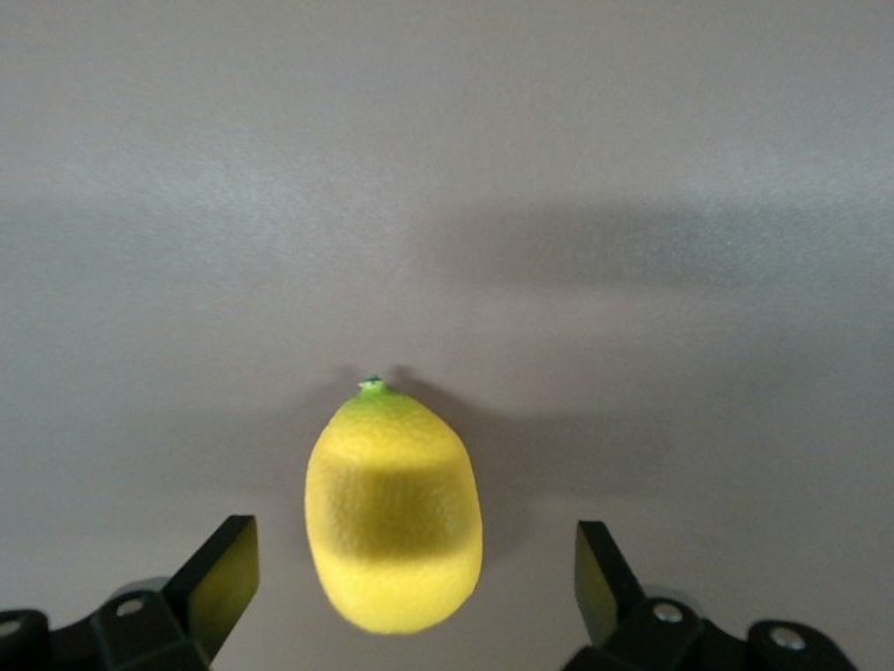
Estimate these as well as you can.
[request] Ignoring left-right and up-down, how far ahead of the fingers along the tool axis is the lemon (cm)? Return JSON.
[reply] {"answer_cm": 1.1}
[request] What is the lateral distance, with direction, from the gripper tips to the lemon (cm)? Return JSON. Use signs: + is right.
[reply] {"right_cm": -0.9}
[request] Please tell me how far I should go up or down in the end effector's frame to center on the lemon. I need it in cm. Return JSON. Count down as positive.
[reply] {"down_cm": -0.6}
